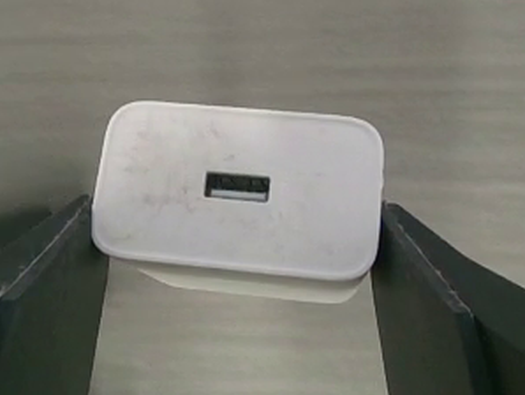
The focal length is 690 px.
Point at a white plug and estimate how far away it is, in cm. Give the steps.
Pixel: (244, 196)
Endpoints: (96, 190), (379, 211)
Span in pixels = √((379 - 96)² + (211 - 190)²) = 284 px
Actual span ≈ 5.3 cm
Depth = focal length · actual span / span in pixels = 690 · 5.3 / 284 = 12.9 cm
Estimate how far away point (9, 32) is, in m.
0.347
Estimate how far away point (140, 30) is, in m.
0.341
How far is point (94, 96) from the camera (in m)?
0.342
